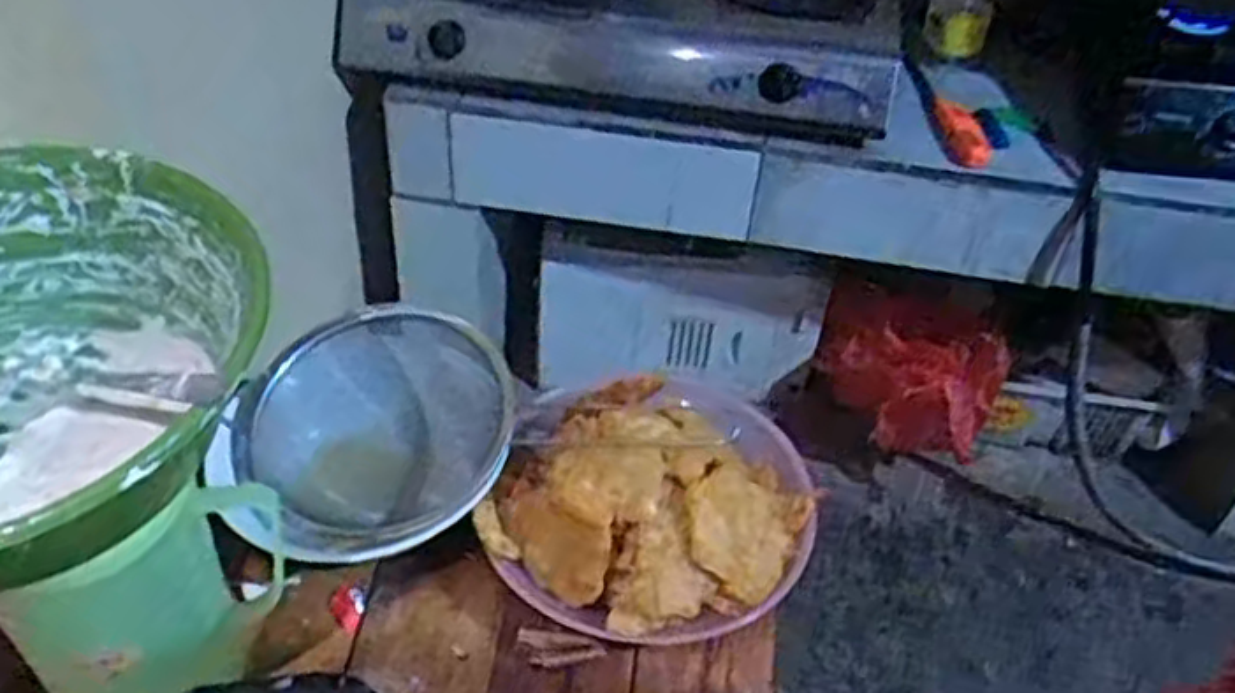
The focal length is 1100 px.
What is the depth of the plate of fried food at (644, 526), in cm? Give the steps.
Endpoints: (474, 509), (817, 509)
Actual size ~ 22.0 cm
Size in the image = 817 - 474 = 343 px
Distance = focal length * actual size / size in the image = 1100 * 22.0 / 343 = 70.6 cm
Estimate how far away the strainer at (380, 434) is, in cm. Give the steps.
Endpoints: (212, 438), (512, 438)
Actual size ~ 19.5 cm
Size in the image = 512 - 212 = 300 px
Distance = focal length * actual size / size in the image = 1100 * 19.5 / 300 = 71.5 cm
